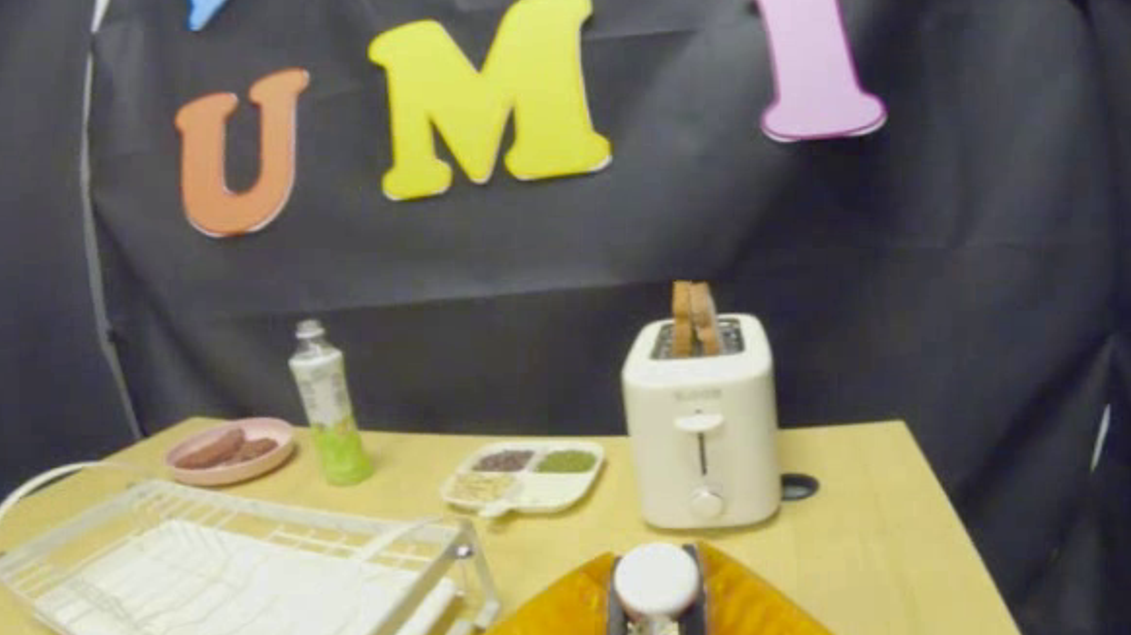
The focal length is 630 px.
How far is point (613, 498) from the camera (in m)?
0.60
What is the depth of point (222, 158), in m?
0.84
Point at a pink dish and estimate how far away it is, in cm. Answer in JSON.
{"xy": [265, 428], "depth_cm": 79.3}
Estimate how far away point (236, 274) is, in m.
0.88
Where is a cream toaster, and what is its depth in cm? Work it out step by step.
Pixel: (696, 399)
Endpoints: (629, 428), (776, 417)
Size in pixels = √((776 − 629)² + (428 − 417)²) = 147 px
Real size ≈ 11.9 cm
Depth = focal length × real size / size in pixels = 630 × 11.9 / 147 = 51.0 cm
